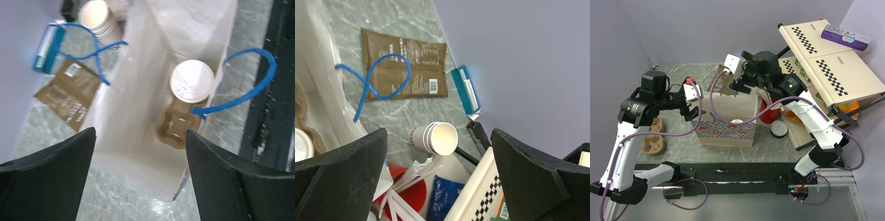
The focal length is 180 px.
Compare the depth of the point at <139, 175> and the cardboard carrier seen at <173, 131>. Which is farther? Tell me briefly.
The farther one is the cardboard carrier seen at <173, 131>.
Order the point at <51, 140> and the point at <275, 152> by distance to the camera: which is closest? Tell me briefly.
The point at <275, 152> is the nearer one.
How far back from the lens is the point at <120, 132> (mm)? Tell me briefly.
Roughly 360 mm from the viewpoint.
